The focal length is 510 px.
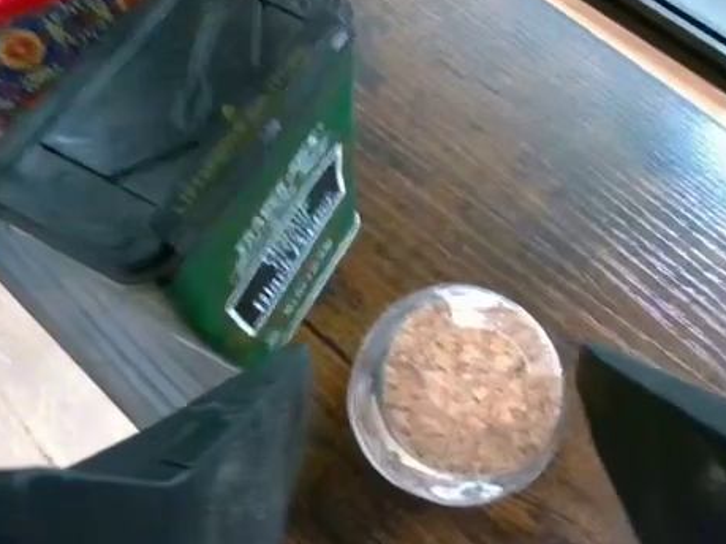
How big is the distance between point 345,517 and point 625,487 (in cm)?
7.3

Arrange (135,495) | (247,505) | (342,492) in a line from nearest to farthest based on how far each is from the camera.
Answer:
(135,495)
(247,505)
(342,492)

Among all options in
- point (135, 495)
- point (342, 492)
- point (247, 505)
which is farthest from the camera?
point (342, 492)

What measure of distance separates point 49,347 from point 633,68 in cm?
28.5

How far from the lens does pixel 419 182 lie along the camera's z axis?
0.164 metres

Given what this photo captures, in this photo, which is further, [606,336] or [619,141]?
[619,141]

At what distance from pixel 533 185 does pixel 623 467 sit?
0.334 ft

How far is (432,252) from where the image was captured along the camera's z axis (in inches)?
6.15

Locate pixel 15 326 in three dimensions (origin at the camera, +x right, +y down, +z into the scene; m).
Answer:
(-0.170, 0.027, 0.261)

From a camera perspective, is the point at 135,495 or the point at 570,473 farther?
the point at 570,473

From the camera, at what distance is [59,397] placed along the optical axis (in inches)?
9.80

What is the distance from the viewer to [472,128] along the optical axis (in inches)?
6.75

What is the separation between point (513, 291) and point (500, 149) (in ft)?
0.164

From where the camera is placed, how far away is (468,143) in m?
0.170

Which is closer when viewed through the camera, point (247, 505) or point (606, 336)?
point (247, 505)

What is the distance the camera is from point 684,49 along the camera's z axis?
31.8 cm

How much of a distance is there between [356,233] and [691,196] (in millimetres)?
113

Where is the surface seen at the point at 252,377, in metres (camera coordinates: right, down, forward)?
(-0.018, 0.018, 0.087)

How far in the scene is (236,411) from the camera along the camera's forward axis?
0.241 feet

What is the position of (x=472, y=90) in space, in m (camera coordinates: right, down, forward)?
(0.038, -0.063, 0.177)

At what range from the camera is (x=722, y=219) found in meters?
0.161

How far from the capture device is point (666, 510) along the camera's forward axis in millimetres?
73
